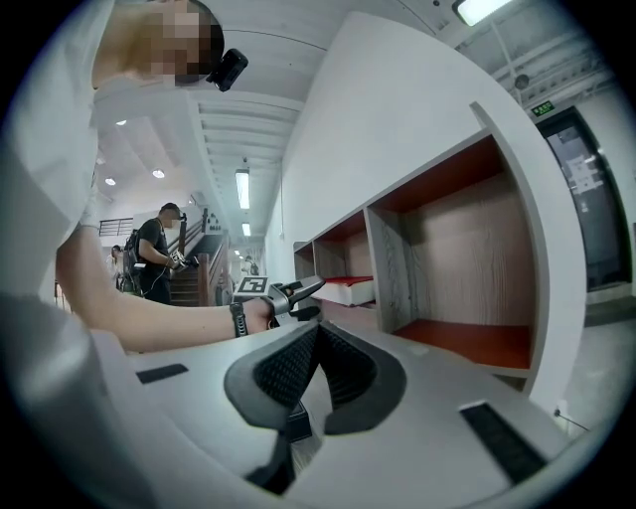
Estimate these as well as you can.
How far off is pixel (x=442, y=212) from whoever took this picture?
10.4 inches.

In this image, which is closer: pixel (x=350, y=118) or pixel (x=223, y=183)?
The closer one is pixel (x=350, y=118).

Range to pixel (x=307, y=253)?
Close to 35.3 inches.

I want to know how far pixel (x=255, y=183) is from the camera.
It's 109.4 inches away.

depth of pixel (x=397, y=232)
12.9 inches or so.

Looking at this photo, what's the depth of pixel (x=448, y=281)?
I'd estimate 10.1 inches.

